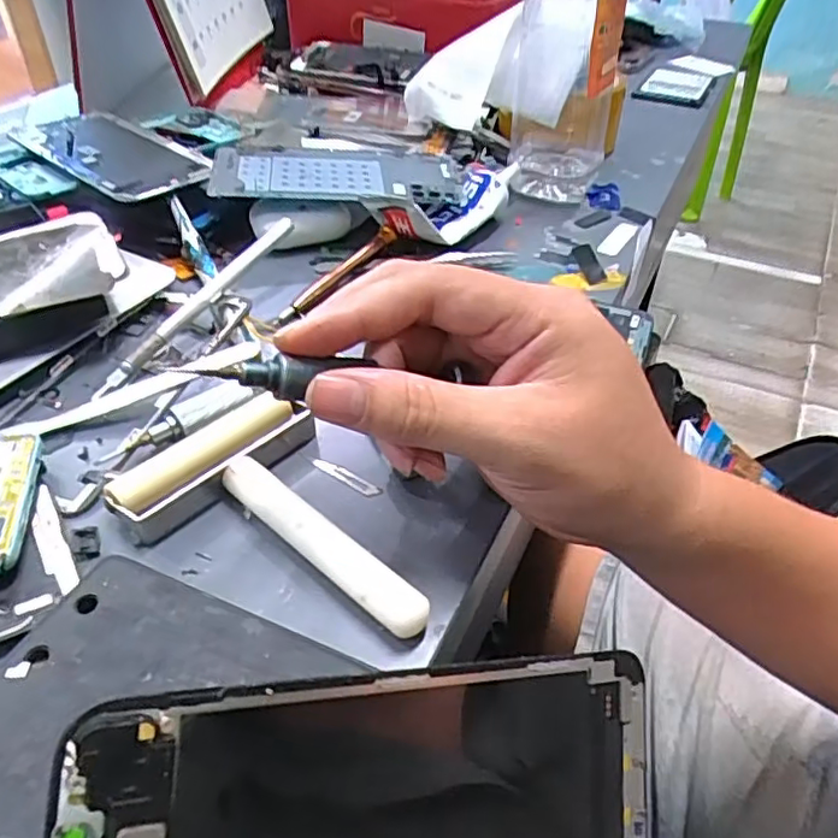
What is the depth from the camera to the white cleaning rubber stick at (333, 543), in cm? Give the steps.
Edges: (228, 465), (425, 629)
Actual size parallel to the image plane ~ 9.3 cm
Size in the image = sqrt((425 - 228)**2 + (629 - 465)**2) = 256 px
Focal length ~ 700 px
Depth = focal length * actual size / size in the image = 700 * 9.3 / 256 = 25.4 cm
